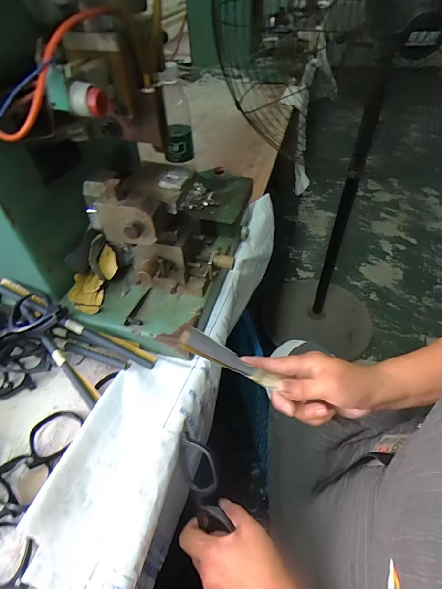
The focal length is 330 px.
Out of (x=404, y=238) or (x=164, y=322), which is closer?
(x=164, y=322)

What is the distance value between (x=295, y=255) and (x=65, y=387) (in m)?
1.495

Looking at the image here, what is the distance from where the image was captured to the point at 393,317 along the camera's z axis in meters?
1.398

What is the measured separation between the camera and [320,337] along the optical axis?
1303 millimetres

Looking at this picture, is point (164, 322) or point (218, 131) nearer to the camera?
point (164, 322)

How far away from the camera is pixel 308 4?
6.994ft

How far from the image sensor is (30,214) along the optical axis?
37.1cm

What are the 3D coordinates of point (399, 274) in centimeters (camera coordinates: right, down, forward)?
(86.9, -9.9, 159.2)

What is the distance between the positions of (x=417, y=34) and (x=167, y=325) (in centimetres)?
58.1

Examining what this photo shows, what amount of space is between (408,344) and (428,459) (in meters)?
1.224

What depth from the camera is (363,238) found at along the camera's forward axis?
1797mm

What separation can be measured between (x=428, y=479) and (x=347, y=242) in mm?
1696

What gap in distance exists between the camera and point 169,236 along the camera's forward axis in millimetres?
403

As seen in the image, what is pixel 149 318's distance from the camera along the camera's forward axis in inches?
16.55

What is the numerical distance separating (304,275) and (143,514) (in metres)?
1.428

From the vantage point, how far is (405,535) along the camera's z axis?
20.2cm

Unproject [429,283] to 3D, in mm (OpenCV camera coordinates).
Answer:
(979, -53, 1532)

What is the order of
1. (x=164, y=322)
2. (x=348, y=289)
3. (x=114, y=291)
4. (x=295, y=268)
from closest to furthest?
(x=164, y=322) → (x=114, y=291) → (x=348, y=289) → (x=295, y=268)

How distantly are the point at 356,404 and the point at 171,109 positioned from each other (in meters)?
0.629

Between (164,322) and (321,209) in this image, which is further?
(321,209)

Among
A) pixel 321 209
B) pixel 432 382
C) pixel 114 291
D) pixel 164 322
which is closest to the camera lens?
pixel 432 382

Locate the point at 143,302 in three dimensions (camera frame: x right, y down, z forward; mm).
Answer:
(-105, 11, 442)

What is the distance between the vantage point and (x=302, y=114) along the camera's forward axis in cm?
133.3
